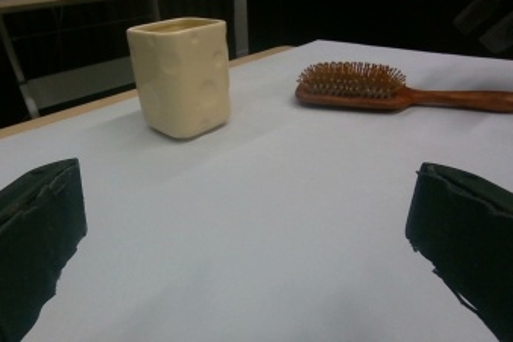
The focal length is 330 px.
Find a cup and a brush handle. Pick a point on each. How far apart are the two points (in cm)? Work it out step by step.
Cup: at (177, 46), depth ≈ 29.9 cm
Brush handle: at (498, 102), depth ≈ 34.8 cm
Offset in the image plane ≈ 34.0 cm
Depth offset = 34.8 − 29.9 = 4.9 cm
Straight-line distance = √(offset in the image plane² + depth offset²) = √(34.0² + 4.9²) = 34.4 cm
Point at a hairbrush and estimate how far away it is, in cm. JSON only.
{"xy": [360, 85], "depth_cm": 37.0}
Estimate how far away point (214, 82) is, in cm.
33.9
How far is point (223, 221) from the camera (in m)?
0.238
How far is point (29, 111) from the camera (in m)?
1.578
